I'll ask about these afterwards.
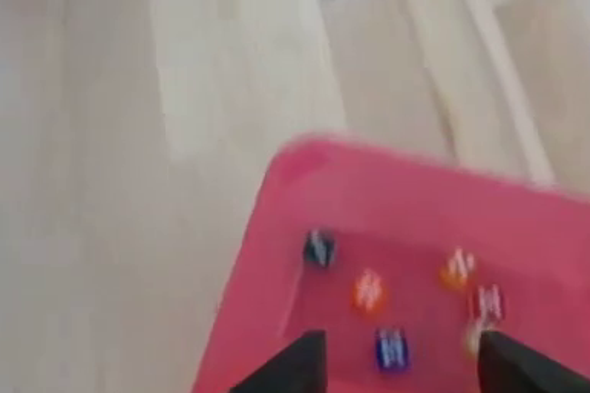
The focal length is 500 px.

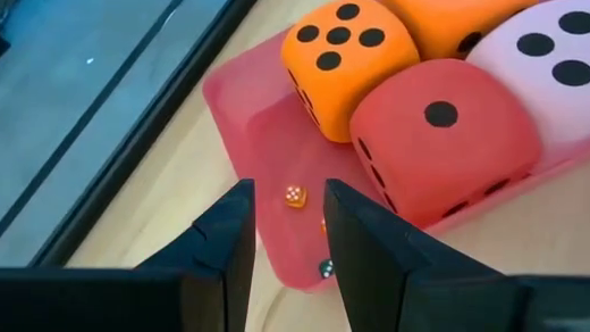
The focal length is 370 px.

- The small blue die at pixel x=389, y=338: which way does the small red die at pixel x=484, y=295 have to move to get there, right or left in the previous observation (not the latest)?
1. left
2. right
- 1
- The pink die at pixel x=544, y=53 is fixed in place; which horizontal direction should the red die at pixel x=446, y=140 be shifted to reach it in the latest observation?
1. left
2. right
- 2
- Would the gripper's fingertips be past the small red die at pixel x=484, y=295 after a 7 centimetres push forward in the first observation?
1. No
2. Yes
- 1
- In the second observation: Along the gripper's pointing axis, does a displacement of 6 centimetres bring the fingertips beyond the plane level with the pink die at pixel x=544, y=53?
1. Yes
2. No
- 2
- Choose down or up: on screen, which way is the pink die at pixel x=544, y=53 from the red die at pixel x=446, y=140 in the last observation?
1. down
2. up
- 2
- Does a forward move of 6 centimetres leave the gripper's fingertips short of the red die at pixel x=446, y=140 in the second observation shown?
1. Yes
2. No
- 1
